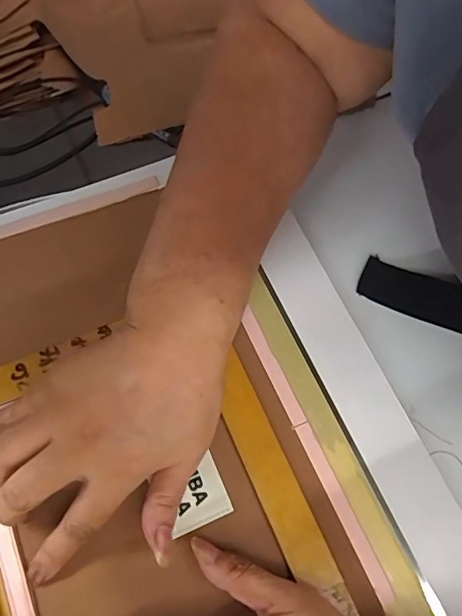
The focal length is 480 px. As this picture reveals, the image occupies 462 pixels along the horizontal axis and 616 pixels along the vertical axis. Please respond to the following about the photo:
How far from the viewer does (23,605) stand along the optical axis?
250 millimetres

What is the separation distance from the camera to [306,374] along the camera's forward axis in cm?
31.7

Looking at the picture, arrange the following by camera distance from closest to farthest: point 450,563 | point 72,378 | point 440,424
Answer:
point 72,378, point 450,563, point 440,424

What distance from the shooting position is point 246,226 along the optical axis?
0.283 m

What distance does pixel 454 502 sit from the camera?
0.988 feet

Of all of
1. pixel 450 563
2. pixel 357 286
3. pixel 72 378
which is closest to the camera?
pixel 72 378

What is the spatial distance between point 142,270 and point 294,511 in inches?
6.62

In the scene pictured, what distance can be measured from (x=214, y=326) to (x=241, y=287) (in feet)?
0.097

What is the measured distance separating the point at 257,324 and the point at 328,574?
0.498 ft

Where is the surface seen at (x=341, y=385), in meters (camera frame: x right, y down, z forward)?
(0.076, 0.055, 0.332)

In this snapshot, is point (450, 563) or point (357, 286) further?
point (357, 286)

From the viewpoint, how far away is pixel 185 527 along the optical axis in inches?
10.85

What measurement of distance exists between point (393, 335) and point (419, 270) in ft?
0.190

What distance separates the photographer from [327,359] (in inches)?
13.36

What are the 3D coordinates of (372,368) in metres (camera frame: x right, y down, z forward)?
(0.099, 0.044, 0.340)

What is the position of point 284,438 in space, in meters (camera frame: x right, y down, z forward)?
(0.033, 0.083, 0.298)

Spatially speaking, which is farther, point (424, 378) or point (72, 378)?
point (424, 378)

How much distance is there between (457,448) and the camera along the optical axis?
1.065ft

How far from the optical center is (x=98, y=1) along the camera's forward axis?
48.8 cm

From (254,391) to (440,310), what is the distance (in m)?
0.161

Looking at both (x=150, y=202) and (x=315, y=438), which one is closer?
(x=315, y=438)

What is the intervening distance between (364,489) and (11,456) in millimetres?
206

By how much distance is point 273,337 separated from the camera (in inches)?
12.44
